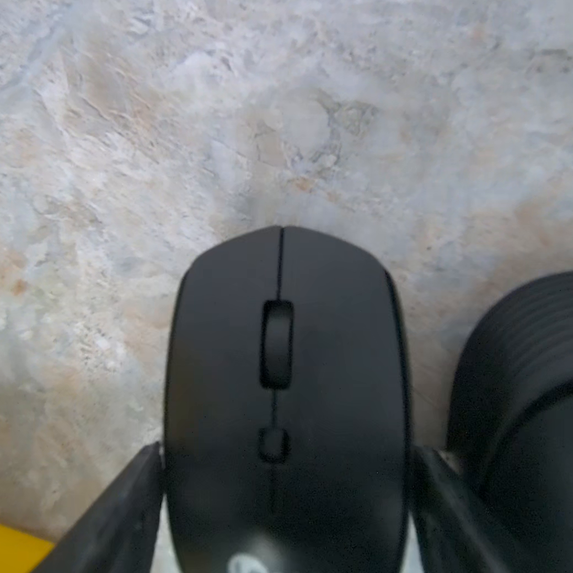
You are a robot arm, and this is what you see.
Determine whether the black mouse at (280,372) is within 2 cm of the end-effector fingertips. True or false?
False.

